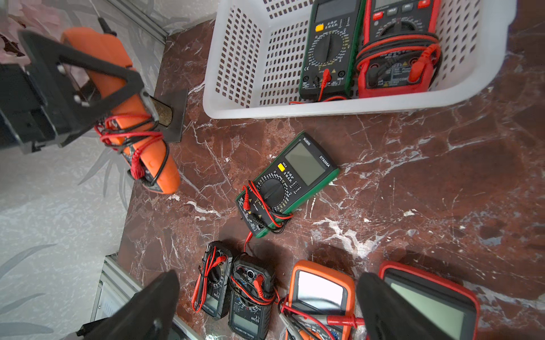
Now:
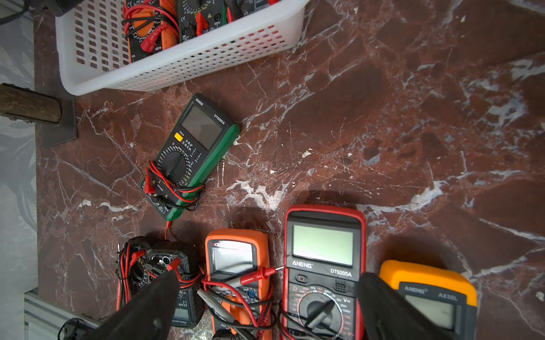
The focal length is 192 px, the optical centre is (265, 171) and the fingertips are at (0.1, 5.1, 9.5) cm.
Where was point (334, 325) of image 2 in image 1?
out of view
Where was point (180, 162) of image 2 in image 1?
[278, 189]
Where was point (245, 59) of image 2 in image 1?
[358, 113]
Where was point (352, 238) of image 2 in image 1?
[463, 318]
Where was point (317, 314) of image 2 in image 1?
out of view
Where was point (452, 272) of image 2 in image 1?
out of view
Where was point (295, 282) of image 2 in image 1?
out of view
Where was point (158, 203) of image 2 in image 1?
[252, 220]
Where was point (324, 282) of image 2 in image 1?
out of view
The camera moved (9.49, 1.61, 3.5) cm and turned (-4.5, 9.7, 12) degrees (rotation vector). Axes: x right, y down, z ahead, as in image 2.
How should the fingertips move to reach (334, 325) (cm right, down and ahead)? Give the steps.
In image 1: out of view, so can't triangulate
Depth ≈ 20.2 cm
Right of the camera ≈ 7.3 cm
Down from the camera ≈ 15.2 cm
Offset = (right, down, depth) − fingertips = (7.3, 15.2, 20.2) − (0.1, 5.1, 9.5) = (7.2, 10.1, 10.7) cm
Between the fingers? no
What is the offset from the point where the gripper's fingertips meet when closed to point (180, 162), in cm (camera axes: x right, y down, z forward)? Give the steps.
In image 1: (278, 189)
Lens distortion: small
Corrected for the turn = (278, 189) rotated by (4.5, -9.7, -12) degrees = (248, 174)
Shift in x = 248 − 180 = 68 px
Pixels from centre = 248 − 265 = -17 px
Depth = (focal length × move right − pixels from centre × move ahead) ÷ shift = (192 × 9.49 − (-17) × 3.5) ÷ 68 = (1822.08 − (-59.5)) ÷ 68 = 1881.58 ÷ 68 = 27.7 cm
Right of the camera ≈ -12.3 cm
Down from the camera ≈ -1.1 cm
Offset = (right, down, depth) − fingertips = (-12.3, -1.1, 27.7) − (0.1, 5.1, 9.5) = (-12.4, -6.2, 18.2) cm
Between the fingers? no
